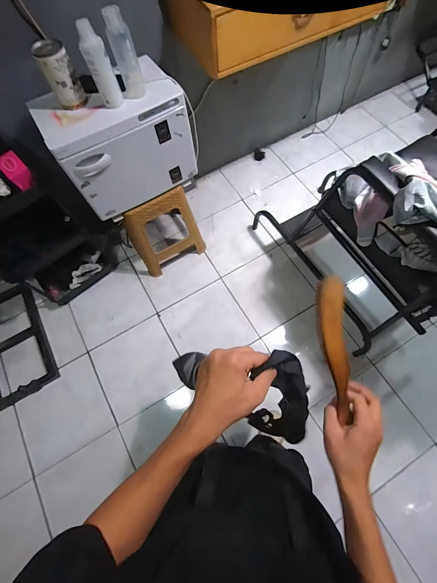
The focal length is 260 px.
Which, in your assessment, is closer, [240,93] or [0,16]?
[0,16]

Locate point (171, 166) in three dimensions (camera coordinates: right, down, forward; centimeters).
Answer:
(-18.4, -48.5, 103.5)

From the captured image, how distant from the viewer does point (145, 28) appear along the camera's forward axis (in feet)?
3.294

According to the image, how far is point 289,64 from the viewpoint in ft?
4.707

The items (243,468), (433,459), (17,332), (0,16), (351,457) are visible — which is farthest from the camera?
(17,332)

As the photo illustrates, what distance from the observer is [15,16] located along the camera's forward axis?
2.836 feet

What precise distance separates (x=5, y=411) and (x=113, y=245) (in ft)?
3.197

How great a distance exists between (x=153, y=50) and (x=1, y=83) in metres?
0.551

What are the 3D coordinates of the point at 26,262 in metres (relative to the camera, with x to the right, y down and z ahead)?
(-0.837, -0.122, 1.160)

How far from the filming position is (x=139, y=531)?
264mm

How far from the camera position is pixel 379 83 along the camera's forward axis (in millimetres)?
1897

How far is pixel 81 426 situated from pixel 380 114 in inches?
106.00

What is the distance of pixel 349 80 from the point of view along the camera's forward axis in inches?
63.61

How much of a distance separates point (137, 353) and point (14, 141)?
99.1 centimetres

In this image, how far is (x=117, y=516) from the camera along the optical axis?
267mm

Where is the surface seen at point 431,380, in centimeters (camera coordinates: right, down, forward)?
(100.6, 42.4, 119.7)

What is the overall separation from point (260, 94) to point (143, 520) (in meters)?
1.879

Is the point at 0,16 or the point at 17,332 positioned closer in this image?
the point at 0,16

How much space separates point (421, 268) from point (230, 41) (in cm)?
95.0

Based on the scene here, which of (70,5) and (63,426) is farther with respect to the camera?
(63,426)

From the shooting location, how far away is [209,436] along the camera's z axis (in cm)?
27.7

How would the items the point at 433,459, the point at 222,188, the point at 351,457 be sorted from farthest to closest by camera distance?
the point at 222,188, the point at 433,459, the point at 351,457

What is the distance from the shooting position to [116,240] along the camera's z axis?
1.516 m
